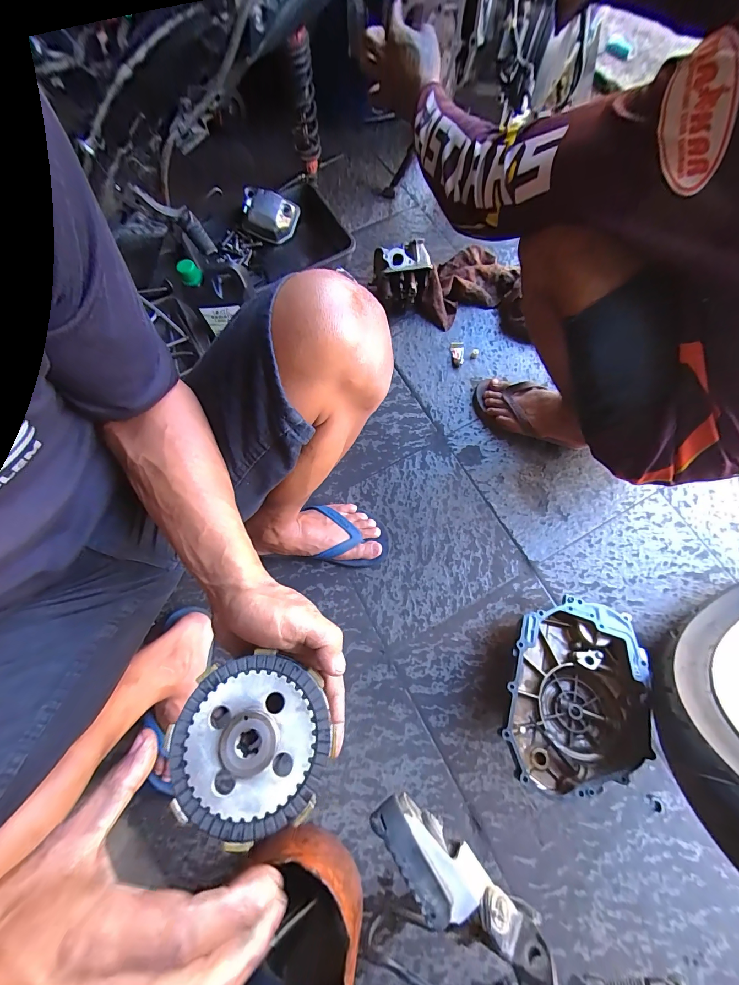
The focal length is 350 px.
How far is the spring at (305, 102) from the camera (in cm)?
77.0
